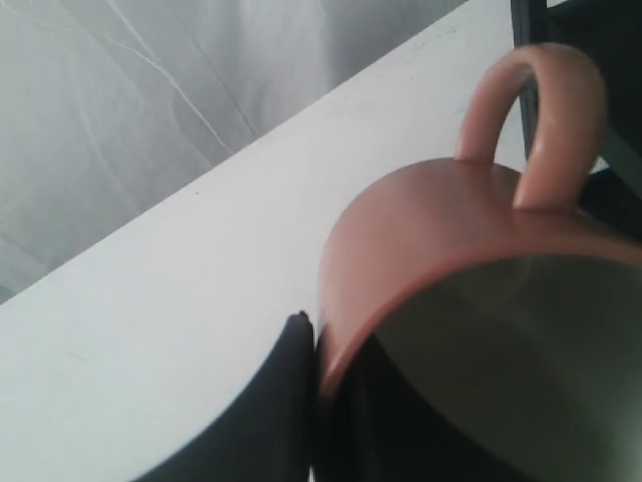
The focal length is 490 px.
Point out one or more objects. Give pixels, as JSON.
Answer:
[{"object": "pink mug", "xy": [420, 232]}]

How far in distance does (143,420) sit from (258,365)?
0.360ft

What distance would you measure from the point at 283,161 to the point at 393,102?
145 millimetres

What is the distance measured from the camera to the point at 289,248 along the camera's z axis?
0.49m

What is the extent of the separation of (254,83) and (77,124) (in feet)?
0.76

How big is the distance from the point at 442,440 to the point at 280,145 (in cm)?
54.9

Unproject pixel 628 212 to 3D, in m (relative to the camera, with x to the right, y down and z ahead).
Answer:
(0.226, -0.005, 0.365)

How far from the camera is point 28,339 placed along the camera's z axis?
546 mm

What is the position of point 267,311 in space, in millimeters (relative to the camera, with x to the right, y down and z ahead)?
(-48, 85, 452)

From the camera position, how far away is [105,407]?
1.479 ft

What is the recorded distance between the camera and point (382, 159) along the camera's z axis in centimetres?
52.4

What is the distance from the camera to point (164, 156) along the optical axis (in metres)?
0.69

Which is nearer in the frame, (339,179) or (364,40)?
(339,179)

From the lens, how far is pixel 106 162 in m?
0.67

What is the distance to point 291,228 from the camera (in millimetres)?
507

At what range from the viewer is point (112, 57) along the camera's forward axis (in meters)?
0.59

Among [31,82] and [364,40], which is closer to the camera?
[31,82]

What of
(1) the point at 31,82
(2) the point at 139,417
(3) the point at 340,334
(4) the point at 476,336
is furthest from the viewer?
(1) the point at 31,82
